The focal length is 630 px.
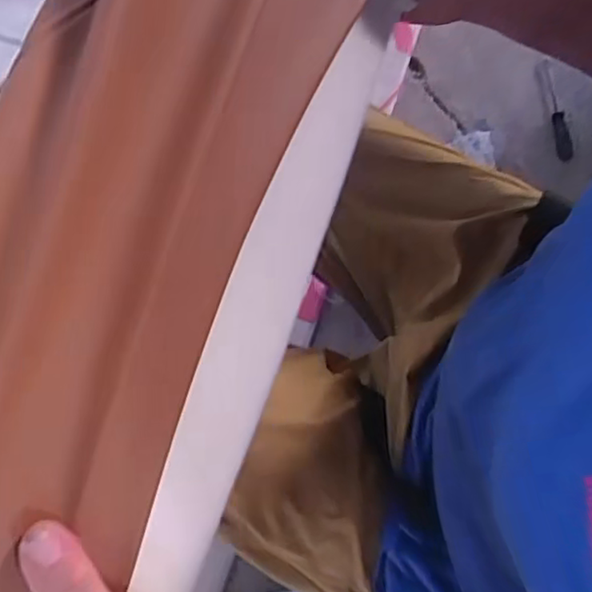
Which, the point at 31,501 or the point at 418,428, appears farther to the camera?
the point at 418,428

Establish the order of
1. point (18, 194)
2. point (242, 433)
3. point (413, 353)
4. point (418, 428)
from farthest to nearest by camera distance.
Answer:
1. point (413, 353)
2. point (418, 428)
3. point (242, 433)
4. point (18, 194)

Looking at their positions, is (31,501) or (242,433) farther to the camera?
(242,433)

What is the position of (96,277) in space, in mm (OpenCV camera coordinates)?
(-89, -8, 281)

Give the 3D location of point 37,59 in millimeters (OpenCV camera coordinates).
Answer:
(-105, -96, 255)

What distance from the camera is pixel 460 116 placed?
941mm

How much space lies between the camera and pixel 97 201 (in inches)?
10.68

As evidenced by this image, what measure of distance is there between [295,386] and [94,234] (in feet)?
0.813

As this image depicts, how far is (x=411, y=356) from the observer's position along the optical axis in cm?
50.3

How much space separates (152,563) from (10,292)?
0.146m

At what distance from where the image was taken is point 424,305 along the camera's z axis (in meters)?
0.513

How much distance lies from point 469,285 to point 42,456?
0.342 m

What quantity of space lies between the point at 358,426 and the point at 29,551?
27.3 cm

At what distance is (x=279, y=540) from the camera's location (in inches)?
17.69

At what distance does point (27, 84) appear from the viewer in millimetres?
248

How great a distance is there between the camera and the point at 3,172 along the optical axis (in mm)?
249

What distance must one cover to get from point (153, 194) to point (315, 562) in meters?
0.302

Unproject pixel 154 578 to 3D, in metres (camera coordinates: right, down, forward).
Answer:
(-0.068, 0.136, 0.303)

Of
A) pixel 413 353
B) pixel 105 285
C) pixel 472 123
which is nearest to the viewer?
pixel 105 285

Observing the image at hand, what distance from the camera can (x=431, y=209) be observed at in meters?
0.508

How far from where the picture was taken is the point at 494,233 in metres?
0.502

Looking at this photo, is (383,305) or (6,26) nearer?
(383,305)

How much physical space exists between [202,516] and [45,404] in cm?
10.2
